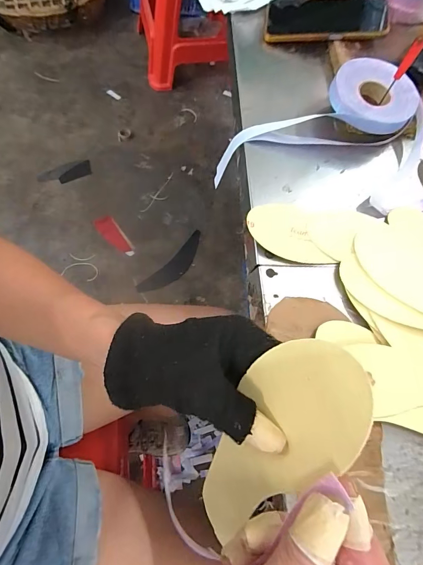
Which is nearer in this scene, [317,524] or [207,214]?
[317,524]

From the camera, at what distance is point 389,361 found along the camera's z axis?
33.5cm

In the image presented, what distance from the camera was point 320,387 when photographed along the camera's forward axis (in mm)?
169

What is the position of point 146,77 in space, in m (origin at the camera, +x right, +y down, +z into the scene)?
(-0.274, -0.845, 1.390)

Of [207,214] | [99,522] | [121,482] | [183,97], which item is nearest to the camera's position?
[99,522]

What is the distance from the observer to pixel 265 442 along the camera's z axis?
0.592 feet

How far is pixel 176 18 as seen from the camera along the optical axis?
1205 mm

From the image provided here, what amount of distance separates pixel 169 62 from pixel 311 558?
1.494 metres

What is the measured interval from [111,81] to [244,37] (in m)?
1.096

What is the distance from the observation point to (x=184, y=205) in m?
1.192

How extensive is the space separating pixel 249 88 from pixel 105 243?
74.4 cm

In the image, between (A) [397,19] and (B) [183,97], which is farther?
(B) [183,97]

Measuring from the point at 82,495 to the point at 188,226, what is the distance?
35.63 inches

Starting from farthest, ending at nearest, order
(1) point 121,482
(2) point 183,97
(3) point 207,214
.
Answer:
(2) point 183,97 > (3) point 207,214 > (1) point 121,482

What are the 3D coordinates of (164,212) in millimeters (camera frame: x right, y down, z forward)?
(-172, -247, 1184)

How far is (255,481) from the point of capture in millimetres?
208

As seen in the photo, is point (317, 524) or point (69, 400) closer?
point (317, 524)

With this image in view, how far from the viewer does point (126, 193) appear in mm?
1191

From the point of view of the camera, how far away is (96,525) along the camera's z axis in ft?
1.205

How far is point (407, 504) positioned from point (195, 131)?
1.300 metres

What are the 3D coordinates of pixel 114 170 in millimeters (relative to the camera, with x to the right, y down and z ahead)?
(-359, -408, 1211)

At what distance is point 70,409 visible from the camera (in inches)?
15.99

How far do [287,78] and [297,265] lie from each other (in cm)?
31.9
